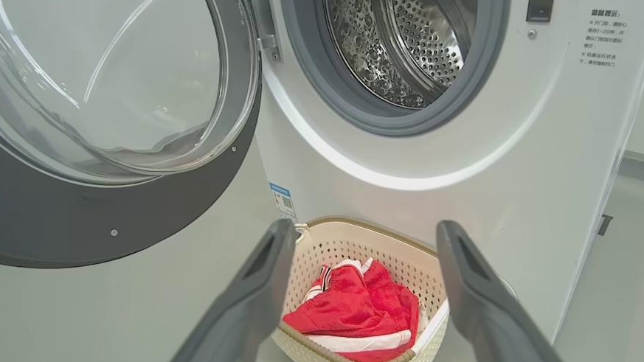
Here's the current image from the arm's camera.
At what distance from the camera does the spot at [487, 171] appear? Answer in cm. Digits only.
43.7
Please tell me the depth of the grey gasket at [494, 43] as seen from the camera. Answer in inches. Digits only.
15.6
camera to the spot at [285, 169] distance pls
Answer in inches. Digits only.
28.2
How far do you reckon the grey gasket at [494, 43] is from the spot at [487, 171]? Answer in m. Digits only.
0.144
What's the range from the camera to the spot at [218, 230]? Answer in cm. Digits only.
94.5
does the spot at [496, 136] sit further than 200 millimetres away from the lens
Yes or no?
yes
